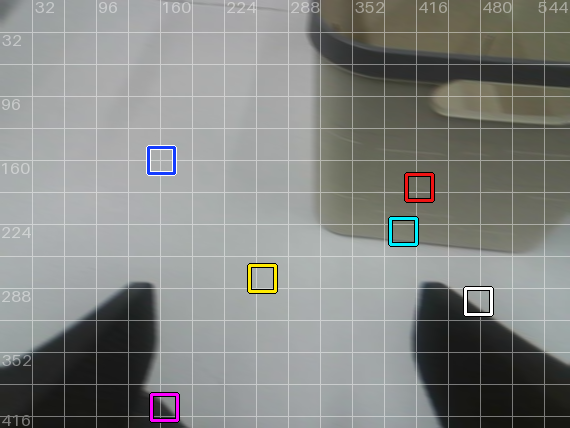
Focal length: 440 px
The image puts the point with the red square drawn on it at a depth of 13.3 inches.
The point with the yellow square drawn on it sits 15.2 inches from the camera.
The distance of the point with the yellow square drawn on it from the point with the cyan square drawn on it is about 5.1 inches.
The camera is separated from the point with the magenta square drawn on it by 12.6 inches.
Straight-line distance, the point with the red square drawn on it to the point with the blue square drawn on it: 10.6 inches.
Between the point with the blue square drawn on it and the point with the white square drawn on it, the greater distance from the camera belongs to the point with the blue square drawn on it.
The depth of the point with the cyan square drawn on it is 15.4 inches.
